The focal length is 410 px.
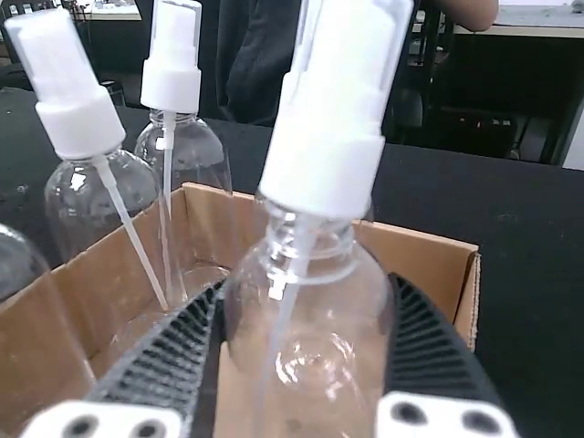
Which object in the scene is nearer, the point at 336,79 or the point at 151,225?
the point at 336,79

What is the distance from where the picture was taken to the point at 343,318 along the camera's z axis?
0.342ft

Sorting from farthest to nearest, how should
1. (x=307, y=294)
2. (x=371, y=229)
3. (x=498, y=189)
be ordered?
(x=498, y=189) → (x=371, y=229) → (x=307, y=294)

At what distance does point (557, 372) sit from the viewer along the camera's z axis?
176mm

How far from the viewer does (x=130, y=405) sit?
80 mm

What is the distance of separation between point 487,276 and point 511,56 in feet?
4.81

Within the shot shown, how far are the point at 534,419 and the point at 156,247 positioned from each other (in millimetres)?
161

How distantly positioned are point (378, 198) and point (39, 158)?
296mm

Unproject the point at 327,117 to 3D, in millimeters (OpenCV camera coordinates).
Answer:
(9, -21, 89)

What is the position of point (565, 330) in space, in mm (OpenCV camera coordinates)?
(130, 54, 193)

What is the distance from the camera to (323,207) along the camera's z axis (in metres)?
0.09

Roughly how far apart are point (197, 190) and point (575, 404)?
7.17 inches

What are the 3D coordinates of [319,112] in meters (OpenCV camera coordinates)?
(0.007, -0.022, 0.089)

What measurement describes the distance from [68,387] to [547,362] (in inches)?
8.10

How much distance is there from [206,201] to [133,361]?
0.11 m

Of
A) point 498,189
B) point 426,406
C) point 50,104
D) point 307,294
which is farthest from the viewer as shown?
point 498,189

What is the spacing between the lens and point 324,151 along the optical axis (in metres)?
0.09

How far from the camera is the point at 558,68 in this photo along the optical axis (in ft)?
4.64

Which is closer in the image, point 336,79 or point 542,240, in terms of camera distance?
point 336,79

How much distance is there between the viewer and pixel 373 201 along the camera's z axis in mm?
284

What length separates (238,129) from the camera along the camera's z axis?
0.42 m

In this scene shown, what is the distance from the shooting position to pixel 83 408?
7.7 centimetres

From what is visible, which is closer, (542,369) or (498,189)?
(542,369)
